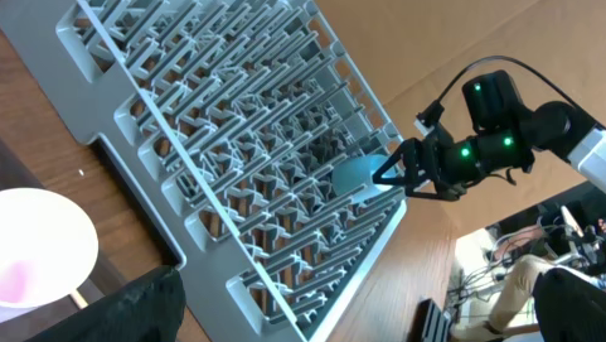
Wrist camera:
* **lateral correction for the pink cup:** Left.
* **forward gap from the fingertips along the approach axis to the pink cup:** 6 in.
